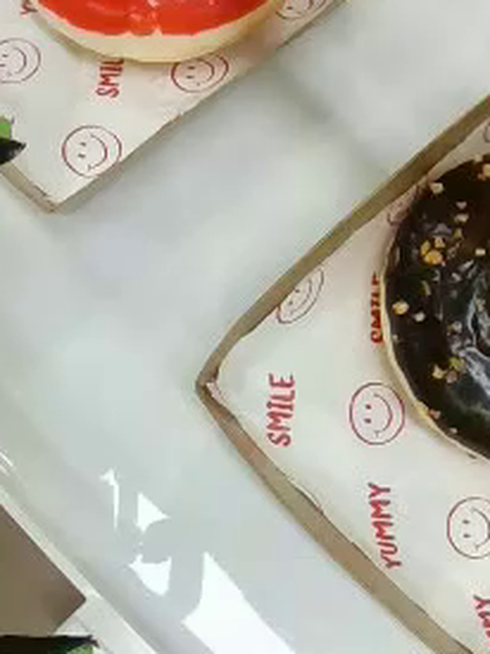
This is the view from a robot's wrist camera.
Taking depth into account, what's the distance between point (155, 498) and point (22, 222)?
About 8.7 centimeters
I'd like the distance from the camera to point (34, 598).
About 24.1 centimeters
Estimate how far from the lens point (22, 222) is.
About 24.0 centimeters
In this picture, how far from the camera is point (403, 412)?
About 24.7 centimeters
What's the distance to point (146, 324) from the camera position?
About 24.2 centimeters
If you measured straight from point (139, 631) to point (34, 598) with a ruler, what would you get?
About 3.4 centimeters
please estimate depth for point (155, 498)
About 24.0 centimeters
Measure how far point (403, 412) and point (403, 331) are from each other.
About 2.6 centimeters
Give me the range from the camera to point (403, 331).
About 23.5 centimeters
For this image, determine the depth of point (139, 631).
About 23.0 centimeters
